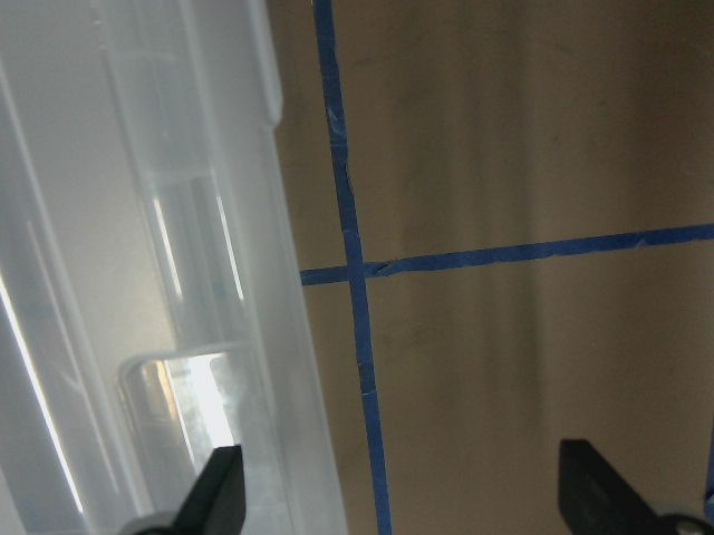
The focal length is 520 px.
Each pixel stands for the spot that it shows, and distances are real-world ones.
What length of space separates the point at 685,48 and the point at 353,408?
11.51 inches

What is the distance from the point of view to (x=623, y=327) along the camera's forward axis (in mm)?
335

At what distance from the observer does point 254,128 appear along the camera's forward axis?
0.294 metres

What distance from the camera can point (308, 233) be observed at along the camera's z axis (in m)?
0.313

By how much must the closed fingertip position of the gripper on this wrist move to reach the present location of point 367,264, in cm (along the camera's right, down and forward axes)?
(-0.7, -5.9, 15.9)

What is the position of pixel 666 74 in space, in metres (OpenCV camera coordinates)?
(0.173, -0.109, 0.291)

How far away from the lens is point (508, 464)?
36.5 centimetres

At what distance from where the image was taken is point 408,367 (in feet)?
1.118

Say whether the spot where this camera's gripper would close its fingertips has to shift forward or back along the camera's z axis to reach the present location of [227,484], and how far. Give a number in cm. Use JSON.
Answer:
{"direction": "back", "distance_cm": 3.2}

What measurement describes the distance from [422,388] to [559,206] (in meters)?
0.145

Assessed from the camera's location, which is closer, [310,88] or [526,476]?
[310,88]

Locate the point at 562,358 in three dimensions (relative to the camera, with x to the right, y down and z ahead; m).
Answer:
(0.134, 0.060, 0.341)

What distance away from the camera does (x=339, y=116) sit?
29.4 cm

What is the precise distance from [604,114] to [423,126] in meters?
0.104

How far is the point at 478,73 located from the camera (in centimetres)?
28.9

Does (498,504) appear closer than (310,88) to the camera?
No

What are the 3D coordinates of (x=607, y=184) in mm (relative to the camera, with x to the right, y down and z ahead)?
(147, -49, 308)

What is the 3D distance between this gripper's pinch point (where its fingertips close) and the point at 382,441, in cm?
20.6

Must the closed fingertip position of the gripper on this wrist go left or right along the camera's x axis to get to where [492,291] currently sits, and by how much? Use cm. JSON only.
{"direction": "right", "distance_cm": 7.2}

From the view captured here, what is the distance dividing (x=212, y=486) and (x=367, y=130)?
0.221 m

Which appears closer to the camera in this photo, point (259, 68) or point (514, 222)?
point (259, 68)

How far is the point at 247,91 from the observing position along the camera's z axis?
0.946 ft

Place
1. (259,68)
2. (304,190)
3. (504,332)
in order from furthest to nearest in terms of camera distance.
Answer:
(504,332), (304,190), (259,68)

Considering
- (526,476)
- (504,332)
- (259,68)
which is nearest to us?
(259,68)

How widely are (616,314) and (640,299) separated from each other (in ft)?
0.058

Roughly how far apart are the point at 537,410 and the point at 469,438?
0.164ft

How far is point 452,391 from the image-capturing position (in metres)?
0.347
